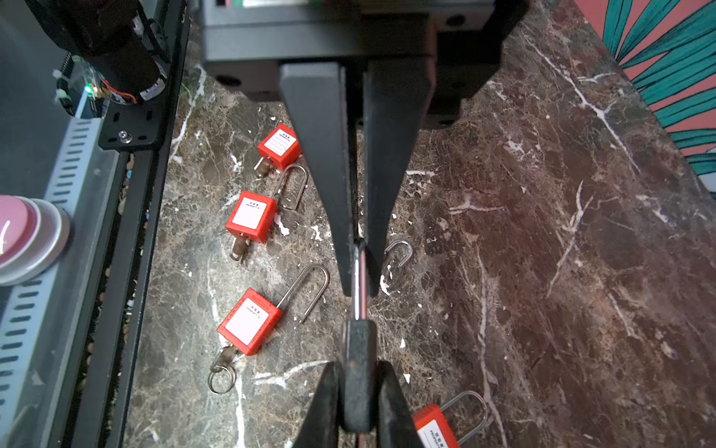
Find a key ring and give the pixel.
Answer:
(221,378)

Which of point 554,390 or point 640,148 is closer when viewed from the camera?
point 554,390

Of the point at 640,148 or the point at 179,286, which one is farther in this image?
the point at 640,148

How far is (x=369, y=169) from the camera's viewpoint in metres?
0.09

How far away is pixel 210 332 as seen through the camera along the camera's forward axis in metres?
0.25

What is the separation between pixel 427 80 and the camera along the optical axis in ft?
0.24

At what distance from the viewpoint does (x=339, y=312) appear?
10.37 inches

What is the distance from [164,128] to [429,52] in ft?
1.26

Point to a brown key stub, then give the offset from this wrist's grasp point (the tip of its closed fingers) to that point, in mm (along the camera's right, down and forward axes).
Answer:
(238, 248), offset (-125, -32, 177)

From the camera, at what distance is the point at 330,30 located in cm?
7.3

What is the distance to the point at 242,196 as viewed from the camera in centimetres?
28.3

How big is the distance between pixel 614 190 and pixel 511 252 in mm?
181

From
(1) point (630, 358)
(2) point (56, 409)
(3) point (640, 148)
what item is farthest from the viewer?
(3) point (640, 148)

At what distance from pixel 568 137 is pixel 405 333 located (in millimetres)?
357

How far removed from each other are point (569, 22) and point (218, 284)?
0.70 metres

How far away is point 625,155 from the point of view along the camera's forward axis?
1.167 ft

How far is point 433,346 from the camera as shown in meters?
0.26

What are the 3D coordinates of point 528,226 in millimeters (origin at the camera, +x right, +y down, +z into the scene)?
(213, -4, 309)

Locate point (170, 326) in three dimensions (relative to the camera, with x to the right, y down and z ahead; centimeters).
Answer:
(-18.4, 8.9, 25.1)
